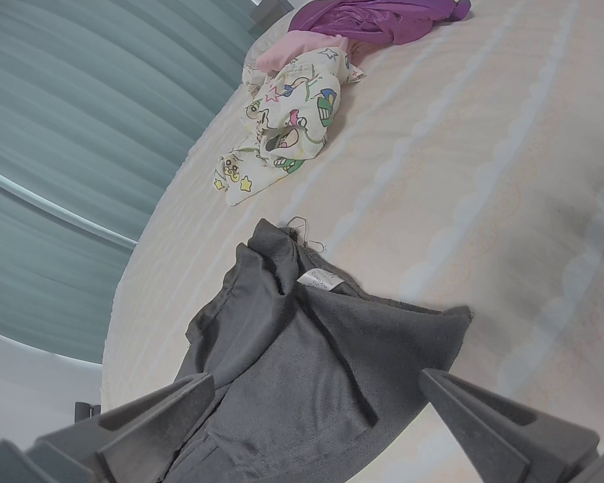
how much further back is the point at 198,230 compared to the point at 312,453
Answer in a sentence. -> Relative to the camera, the point at 198,230 is deeper than the point at 312,453 by 32.5 cm.
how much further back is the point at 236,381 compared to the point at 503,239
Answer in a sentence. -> Relative to the camera, the point at 236,381 is deeper than the point at 503,239 by 7.4 cm.
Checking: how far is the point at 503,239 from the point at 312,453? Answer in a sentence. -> Measured in 3D, the distance from the point at 503,239 to the point at 312,453 is 17.3 cm.
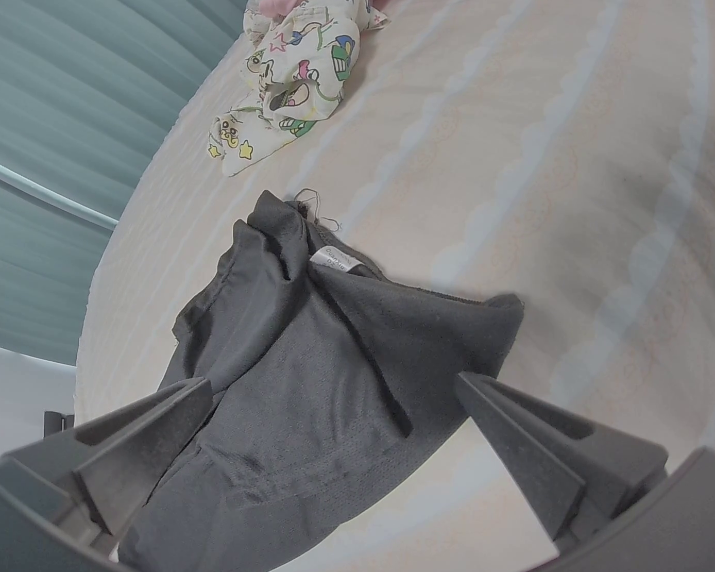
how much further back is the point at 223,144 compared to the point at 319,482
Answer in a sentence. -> Relative to the camera, the point at 223,144 is deeper than the point at 319,482 by 15.6 cm.
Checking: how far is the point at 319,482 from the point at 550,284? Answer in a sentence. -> Measured in 3D, the distance from the point at 319,482 to the point at 550,284 is 14.7 cm.
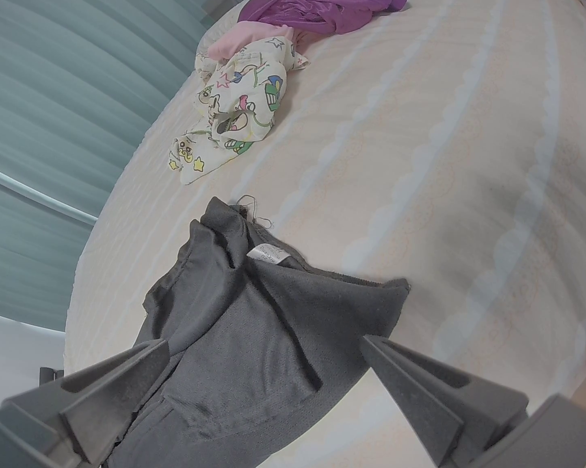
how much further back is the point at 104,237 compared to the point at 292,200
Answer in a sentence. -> Relative to the camera, the point at 104,237 is deeper than the point at 292,200 by 42.8 cm.
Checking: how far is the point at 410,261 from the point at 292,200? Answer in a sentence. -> Measured in 3D, the distance from the point at 410,261 to the point at 292,200 is 11.2 cm.
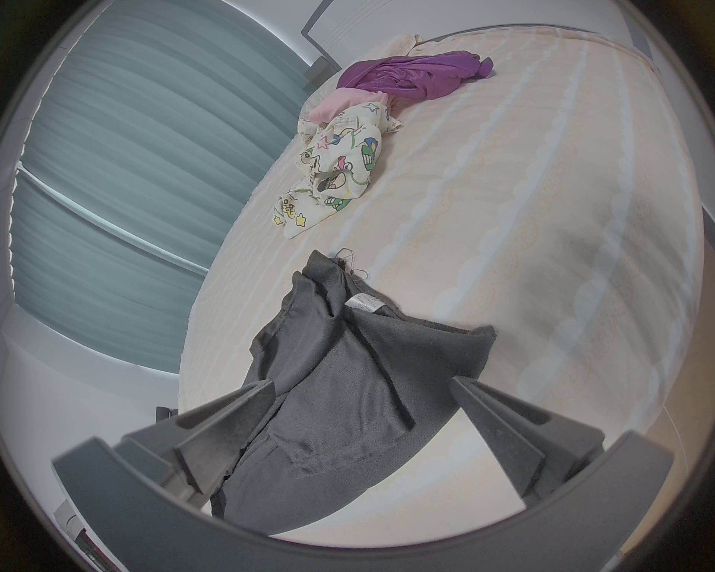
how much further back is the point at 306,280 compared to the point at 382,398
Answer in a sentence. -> Relative to the camera, the point at 306,280 is deeper than the point at 382,398 by 10.2 cm.
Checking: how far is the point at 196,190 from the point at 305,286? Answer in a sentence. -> Measured in 3D, the distance from the point at 196,190 to the point at 305,286 is 156.4 cm.
